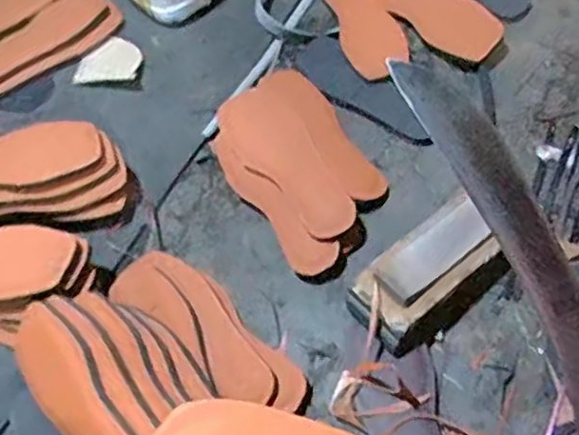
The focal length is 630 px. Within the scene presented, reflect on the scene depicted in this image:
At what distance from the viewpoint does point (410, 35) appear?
929mm

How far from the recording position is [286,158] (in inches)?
31.32

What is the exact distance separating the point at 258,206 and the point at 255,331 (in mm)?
161

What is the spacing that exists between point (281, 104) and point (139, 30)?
1.079 feet

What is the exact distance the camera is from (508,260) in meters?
0.713

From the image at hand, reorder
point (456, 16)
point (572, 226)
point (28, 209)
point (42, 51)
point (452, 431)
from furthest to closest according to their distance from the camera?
1. point (42, 51)
2. point (456, 16)
3. point (28, 209)
4. point (572, 226)
5. point (452, 431)

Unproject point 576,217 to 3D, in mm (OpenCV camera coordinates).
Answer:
(345, 0, 730)

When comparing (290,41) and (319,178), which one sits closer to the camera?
(319,178)

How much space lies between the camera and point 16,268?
73.0cm

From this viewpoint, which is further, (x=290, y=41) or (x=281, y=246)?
(x=290, y=41)

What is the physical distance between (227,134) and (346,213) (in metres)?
0.204

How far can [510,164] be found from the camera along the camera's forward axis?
0.777 meters

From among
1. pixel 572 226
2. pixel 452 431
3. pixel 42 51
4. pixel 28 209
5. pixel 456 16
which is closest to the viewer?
pixel 452 431

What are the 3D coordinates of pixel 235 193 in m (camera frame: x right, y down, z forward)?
(-0.068, -0.030, 0.822)

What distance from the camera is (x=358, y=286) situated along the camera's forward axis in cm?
67.0

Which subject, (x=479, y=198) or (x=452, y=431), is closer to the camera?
(x=452, y=431)

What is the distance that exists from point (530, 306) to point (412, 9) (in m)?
0.485

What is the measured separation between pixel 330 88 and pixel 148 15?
1.103ft

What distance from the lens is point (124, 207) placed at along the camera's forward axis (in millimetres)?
817

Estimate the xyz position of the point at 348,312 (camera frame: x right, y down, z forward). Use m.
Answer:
(0.068, 0.109, 0.717)

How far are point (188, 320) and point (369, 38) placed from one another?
1.623ft

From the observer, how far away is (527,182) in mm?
757

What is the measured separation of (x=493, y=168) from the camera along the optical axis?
2.549ft
